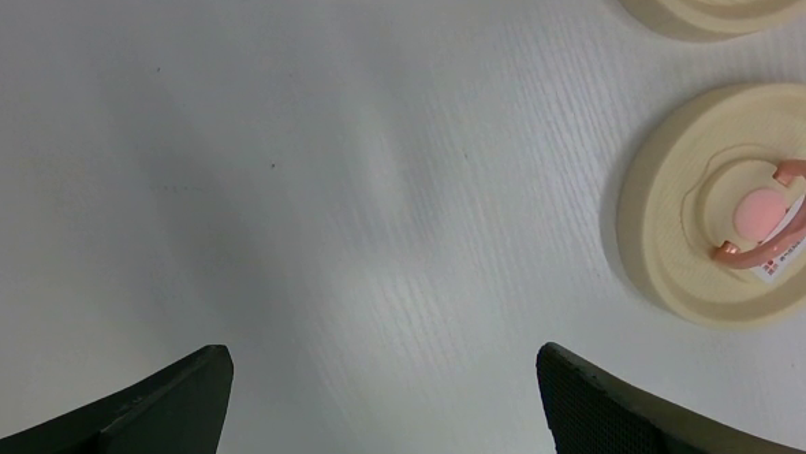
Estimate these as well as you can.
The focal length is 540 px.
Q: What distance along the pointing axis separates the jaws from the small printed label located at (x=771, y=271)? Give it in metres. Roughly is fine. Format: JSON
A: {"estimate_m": 0.09}
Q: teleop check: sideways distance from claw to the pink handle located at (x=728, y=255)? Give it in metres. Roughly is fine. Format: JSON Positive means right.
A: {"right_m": 0.16}
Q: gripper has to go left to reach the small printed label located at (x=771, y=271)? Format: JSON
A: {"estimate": false}
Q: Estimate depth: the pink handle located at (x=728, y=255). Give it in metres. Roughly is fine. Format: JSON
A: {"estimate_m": 0.24}
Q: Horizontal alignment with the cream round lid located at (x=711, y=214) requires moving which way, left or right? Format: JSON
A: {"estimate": "right"}
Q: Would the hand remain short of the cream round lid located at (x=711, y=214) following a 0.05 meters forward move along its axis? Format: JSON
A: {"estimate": true}
